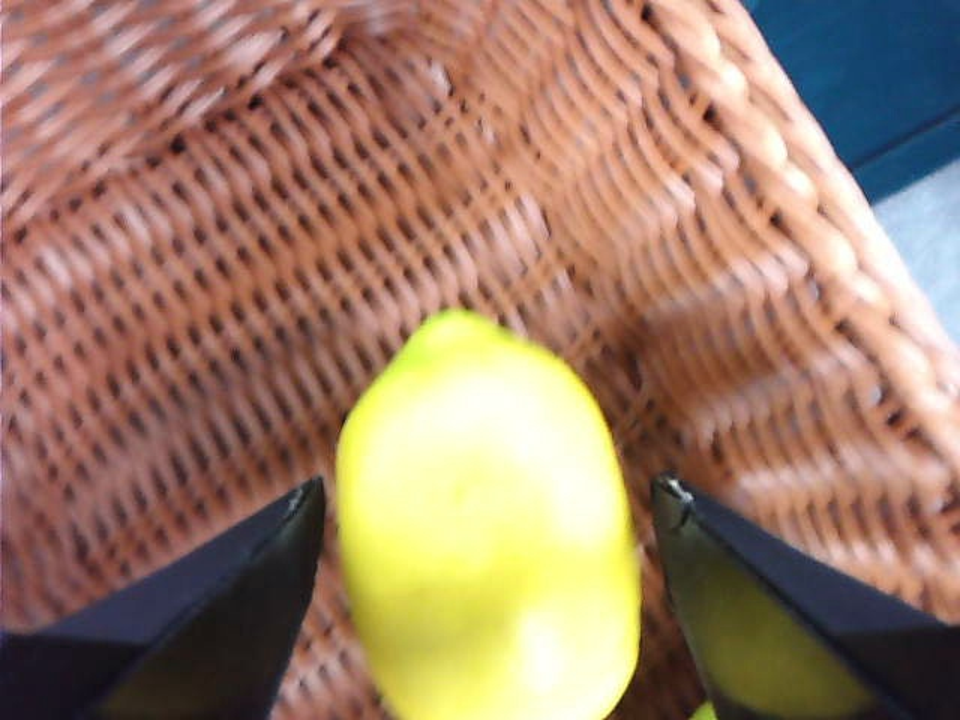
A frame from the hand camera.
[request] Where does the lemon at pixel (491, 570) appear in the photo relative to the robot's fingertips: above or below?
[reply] Below.
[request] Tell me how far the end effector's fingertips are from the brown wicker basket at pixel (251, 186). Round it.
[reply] About 10 cm.
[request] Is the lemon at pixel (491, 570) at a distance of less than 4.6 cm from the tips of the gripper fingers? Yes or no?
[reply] Yes.
